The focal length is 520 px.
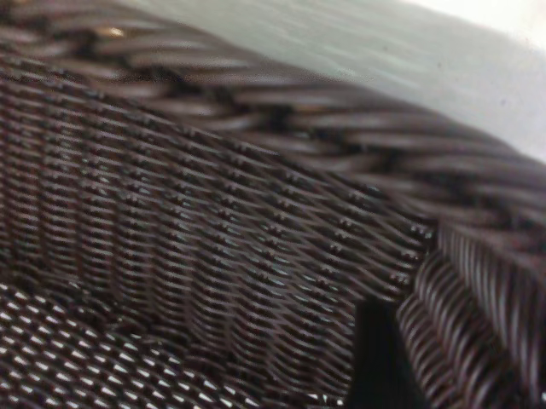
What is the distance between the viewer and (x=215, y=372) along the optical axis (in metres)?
0.260

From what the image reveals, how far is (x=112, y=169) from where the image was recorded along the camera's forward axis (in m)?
0.236

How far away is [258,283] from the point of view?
0.230 meters

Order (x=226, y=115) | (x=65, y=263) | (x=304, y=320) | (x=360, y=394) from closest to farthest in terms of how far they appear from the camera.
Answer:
(x=360, y=394) → (x=226, y=115) → (x=304, y=320) → (x=65, y=263)

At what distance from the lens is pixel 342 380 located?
0.764 ft

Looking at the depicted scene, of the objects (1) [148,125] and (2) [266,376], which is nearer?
(1) [148,125]

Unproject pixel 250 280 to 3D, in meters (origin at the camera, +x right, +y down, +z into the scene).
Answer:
(-0.008, 0.032, 0.231)

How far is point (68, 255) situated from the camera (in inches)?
10.59

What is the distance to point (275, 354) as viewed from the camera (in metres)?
0.243

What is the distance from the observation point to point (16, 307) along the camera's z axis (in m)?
0.297

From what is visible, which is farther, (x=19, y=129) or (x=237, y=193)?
(x=19, y=129)

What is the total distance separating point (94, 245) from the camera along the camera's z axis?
25.9 centimetres

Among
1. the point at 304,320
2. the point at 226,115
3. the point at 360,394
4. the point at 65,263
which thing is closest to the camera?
the point at 360,394

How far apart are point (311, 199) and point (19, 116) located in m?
0.144

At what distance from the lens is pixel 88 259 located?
265 millimetres

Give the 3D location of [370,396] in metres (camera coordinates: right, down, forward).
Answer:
(0.017, 0.031, 0.086)

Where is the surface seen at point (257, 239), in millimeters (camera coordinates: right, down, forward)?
(-5, 13, 222)

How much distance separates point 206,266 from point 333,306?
61 millimetres

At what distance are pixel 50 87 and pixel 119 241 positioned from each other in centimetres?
7.6

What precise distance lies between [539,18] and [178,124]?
0.133 m

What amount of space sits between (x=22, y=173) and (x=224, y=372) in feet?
0.459
